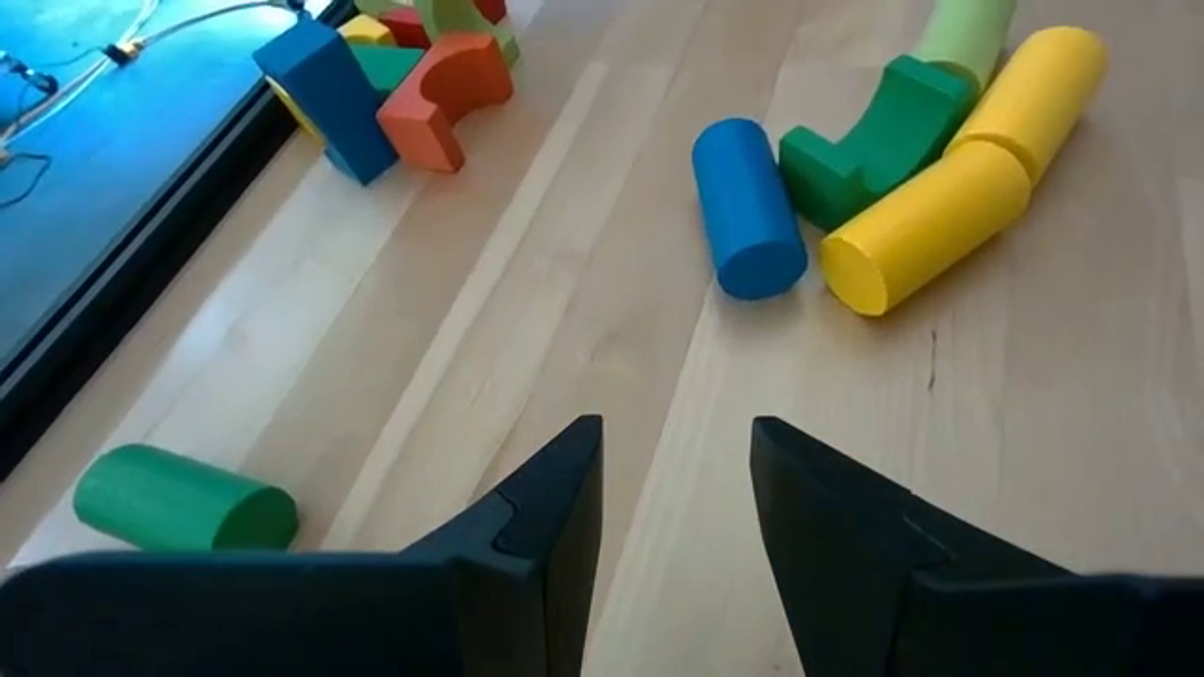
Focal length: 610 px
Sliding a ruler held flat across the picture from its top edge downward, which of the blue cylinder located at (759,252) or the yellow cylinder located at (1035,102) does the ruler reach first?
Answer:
The yellow cylinder
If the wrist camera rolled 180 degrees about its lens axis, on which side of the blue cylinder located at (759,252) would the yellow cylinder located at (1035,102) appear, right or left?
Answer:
Left
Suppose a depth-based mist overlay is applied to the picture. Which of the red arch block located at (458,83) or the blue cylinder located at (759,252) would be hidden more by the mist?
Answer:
The red arch block
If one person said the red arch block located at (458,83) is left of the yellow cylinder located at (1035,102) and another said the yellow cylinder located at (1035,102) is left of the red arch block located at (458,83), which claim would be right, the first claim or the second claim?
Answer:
The first claim
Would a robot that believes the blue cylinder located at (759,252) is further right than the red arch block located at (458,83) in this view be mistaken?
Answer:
No
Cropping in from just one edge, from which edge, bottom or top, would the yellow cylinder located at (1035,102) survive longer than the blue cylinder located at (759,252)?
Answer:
Bottom
